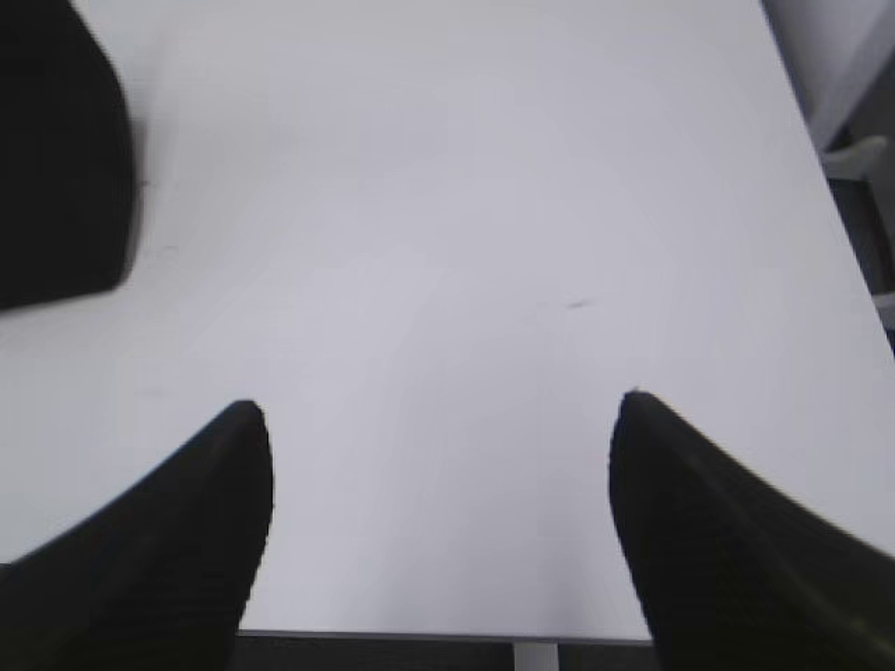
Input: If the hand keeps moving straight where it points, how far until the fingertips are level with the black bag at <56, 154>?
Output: 23.7 centimeters.
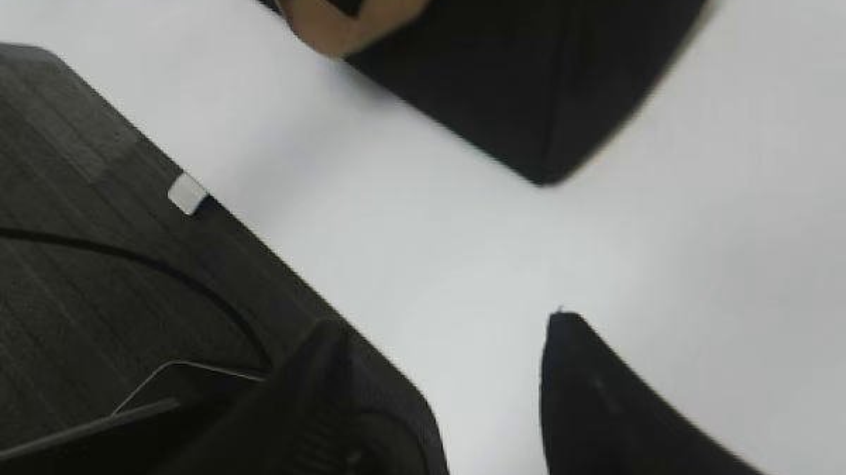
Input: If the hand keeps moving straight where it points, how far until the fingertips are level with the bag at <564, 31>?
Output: 17.7 centimeters.
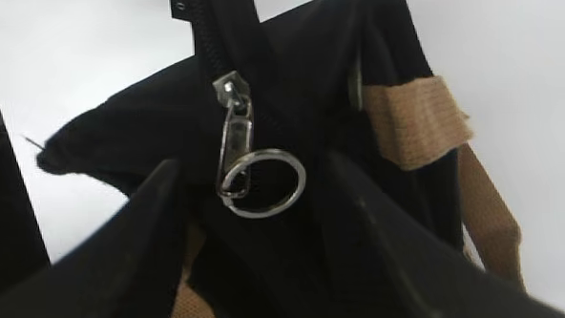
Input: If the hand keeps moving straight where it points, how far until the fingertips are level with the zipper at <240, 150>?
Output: 1.8 centimeters.
